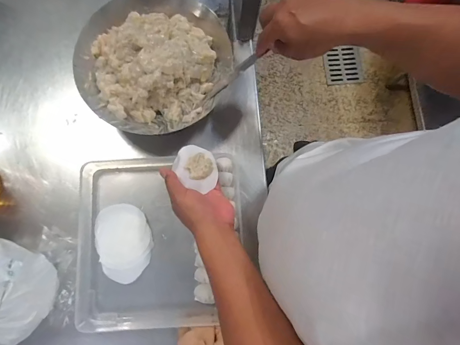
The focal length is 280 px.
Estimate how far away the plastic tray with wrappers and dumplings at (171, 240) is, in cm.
52.5
